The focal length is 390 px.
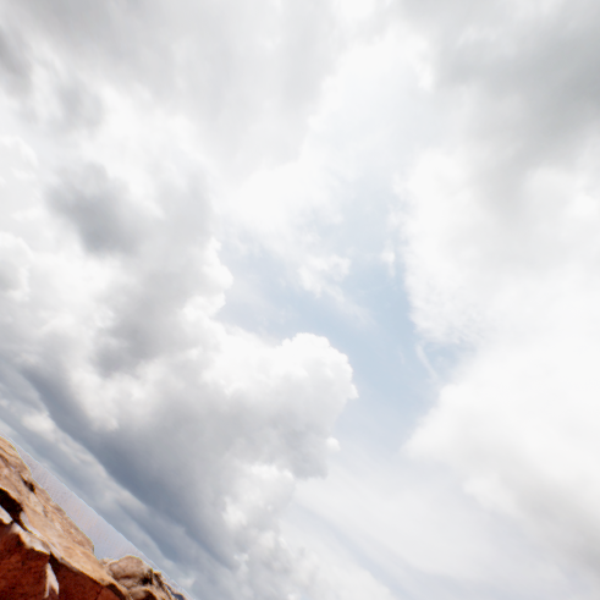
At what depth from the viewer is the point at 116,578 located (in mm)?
45185

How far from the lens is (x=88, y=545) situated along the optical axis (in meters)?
56.9

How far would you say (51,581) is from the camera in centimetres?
1981

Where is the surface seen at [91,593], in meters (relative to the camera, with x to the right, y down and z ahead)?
(-17.02, 23.90, 28.78)

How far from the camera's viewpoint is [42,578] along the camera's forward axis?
17509mm

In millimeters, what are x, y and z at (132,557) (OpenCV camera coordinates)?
(-22812, 35154, 48785)

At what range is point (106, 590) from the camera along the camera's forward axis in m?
29.8

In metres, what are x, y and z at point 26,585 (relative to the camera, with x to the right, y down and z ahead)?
(-12.90, 13.50, 16.56)

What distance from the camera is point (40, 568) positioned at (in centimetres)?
1711

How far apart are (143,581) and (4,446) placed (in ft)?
78.7

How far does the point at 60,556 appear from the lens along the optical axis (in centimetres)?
2764

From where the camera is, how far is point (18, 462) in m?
39.7

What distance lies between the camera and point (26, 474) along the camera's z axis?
131 feet
